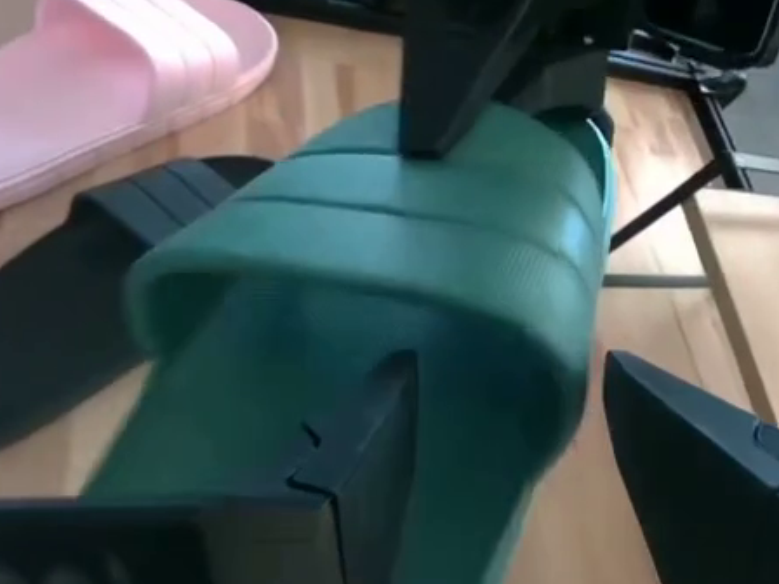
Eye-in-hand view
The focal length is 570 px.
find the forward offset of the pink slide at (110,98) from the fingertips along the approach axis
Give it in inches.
12.0 in.
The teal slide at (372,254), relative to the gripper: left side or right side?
Left.
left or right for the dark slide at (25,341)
Left.
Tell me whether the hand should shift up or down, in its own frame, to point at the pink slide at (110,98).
Up.
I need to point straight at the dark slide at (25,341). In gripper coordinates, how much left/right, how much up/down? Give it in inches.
Left by 9.4 in, down by 2.8 in.
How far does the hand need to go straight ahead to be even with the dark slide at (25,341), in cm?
15.8 cm.
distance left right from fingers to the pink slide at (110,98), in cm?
Left by 25.8 cm.
